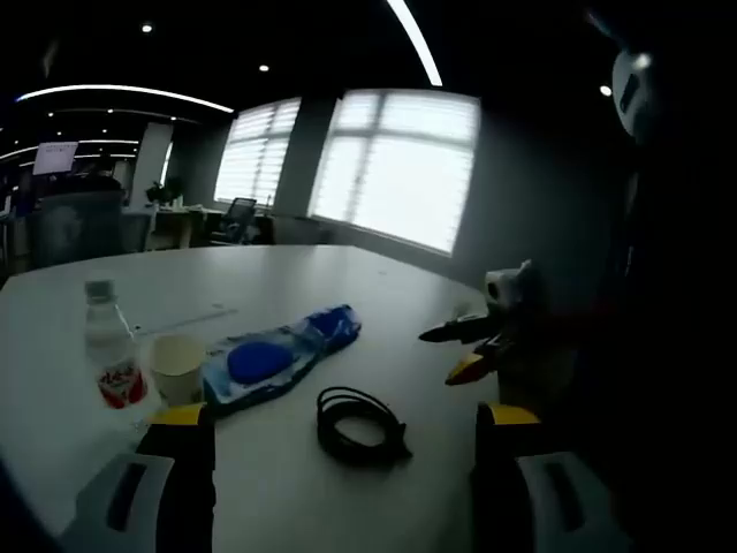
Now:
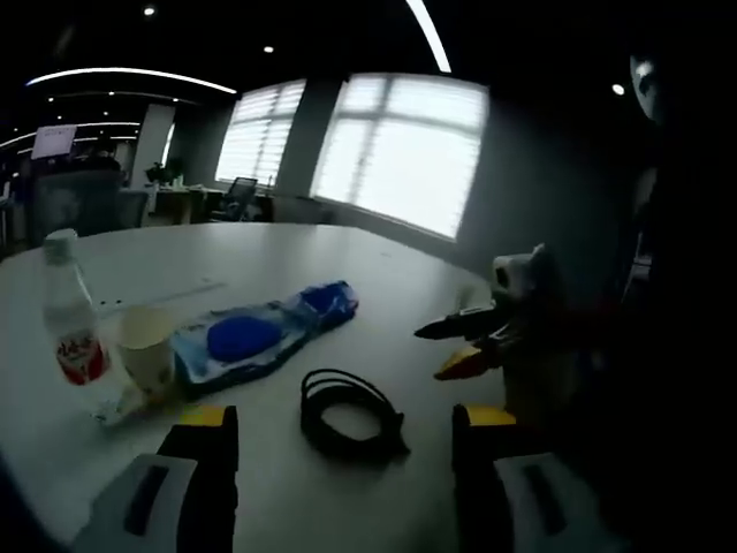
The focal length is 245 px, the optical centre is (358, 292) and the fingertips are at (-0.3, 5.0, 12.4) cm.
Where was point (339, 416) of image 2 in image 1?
[350, 427]
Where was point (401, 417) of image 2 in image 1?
[403, 427]
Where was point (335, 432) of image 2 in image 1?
[348, 440]
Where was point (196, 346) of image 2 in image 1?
[219, 370]
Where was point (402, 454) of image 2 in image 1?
[404, 458]
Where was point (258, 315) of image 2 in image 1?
[271, 339]
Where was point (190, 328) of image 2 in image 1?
[212, 354]
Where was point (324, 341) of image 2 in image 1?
[330, 363]
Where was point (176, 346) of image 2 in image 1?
[204, 371]
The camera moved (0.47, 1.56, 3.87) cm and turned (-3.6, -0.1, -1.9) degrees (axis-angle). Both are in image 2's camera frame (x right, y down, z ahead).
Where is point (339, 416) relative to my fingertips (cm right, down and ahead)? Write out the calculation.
In image 1: (350, 427)
Lens distortion: too large to triangulate
Depth by eye ≈ 23.4 cm
Right of the camera ≈ -1.9 cm
Down from the camera ≈ 13.0 cm
From the fingertips = (right, down, depth) - fingertips = (-1.9, 13.0, 23.4) - (-0.3, 5.0, 12.4) = (-1.6, 8.0, 11.0) cm
Between the fingers? no
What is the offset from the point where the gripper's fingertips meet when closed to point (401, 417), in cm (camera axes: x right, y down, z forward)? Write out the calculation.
In image 1: (403, 427)
Lens distortion: too large to triangulate
Depth by eye ≈ 24.0 cm
Right of the camera ≈ 4.7 cm
Down from the camera ≈ 13.7 cm
From the fingertips = (right, down, depth) - fingertips = (4.7, 13.7, 24.0) - (-0.3, 5.0, 12.4) = (5.0, 8.7, 11.6) cm
Between the fingers? no
